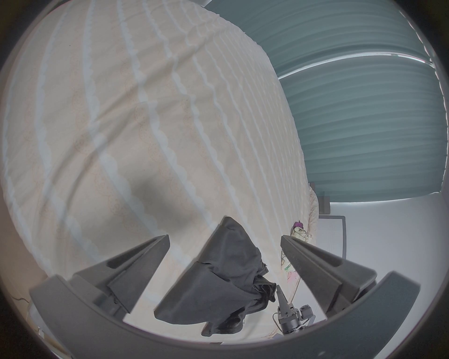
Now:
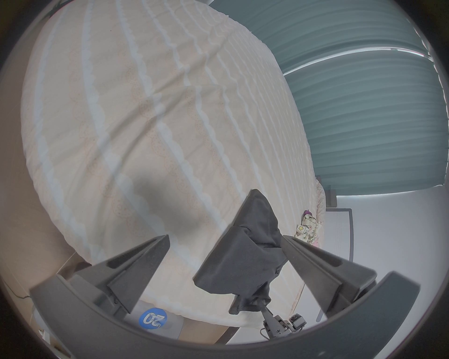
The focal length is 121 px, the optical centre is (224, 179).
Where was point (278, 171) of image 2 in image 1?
[263, 188]
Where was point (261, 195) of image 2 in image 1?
[236, 224]
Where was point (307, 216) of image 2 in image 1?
[297, 229]
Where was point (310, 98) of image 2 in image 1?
[305, 103]
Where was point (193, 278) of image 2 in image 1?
[155, 309]
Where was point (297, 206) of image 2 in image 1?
[285, 220]
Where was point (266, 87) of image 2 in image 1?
[254, 92]
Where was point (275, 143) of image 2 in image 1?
[261, 156]
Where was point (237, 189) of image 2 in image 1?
[205, 219]
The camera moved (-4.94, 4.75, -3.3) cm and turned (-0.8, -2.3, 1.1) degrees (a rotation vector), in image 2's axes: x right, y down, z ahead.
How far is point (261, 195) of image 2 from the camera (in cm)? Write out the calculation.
Match in image 1: (236, 224)
Lens distortion: small
Corrected for the turn = (236, 224) rotated by (0.8, 2.3, -1.1) degrees = (242, 222)
Shift in y = 222 - 195 = 27 px
Pixels from centre = 222 - 179 = 43 px
Depth = (focal length * move down - pixels from centre * move ahead) / shift = (121 * 4.75 - 43 * (-3.3)) / 27 = (574.75 - (-141.9)) / 27 = 716.65 / 27 = 26.5 cm
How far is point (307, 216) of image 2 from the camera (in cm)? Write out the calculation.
Match in image 1: (297, 229)
Lens distortion: too large to triangulate
Estimated depth ~ 59.9 cm
